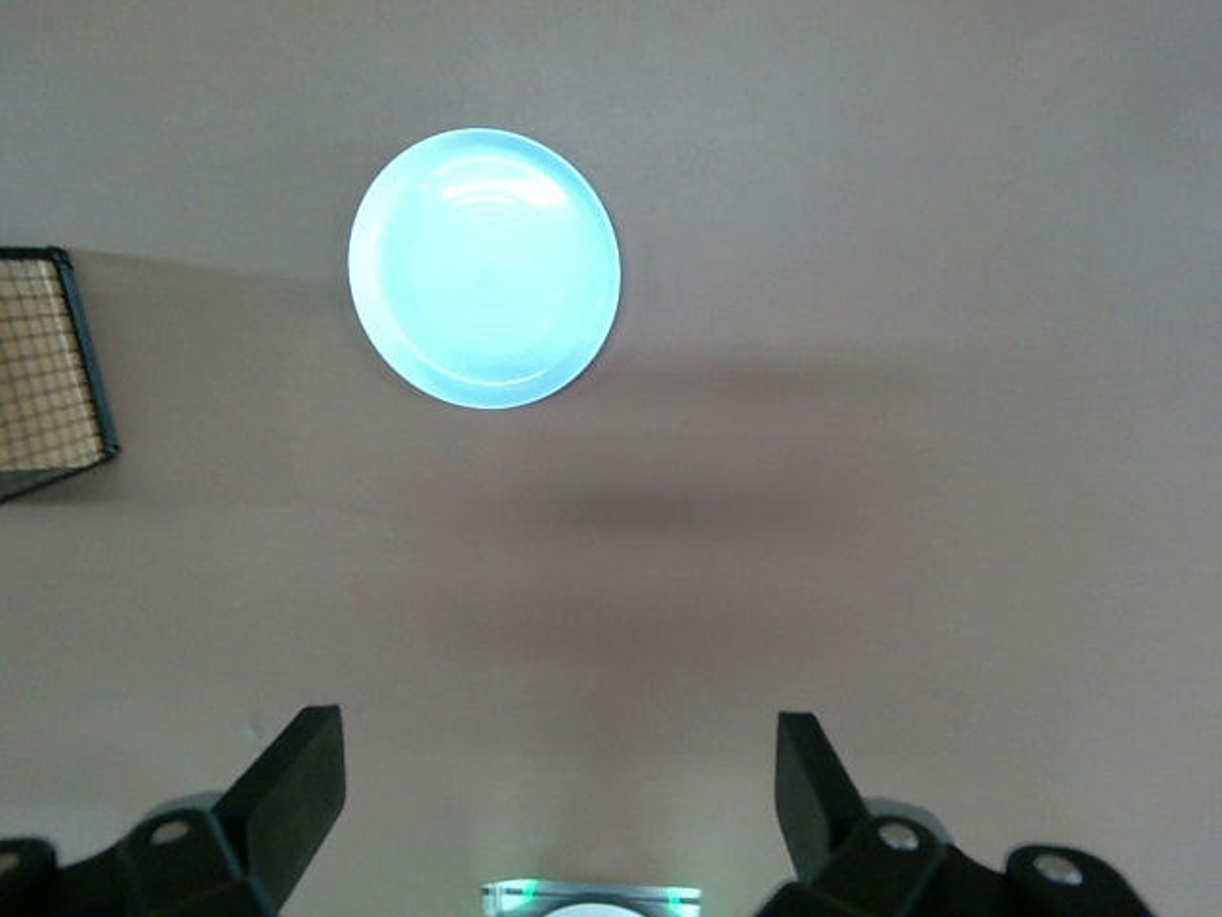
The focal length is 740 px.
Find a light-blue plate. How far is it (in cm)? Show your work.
Location: (482, 247)
Edges: (484, 130), (484, 407)
Apparent size = 407 - 130 = 277 px
Actual size: about 18.6 cm
Distance from the camera = focal length * actual size / apparent size = 740 * 18.6 / 277 = 49.7 cm
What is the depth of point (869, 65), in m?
0.467
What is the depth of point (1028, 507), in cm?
54.6
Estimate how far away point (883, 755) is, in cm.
61.5
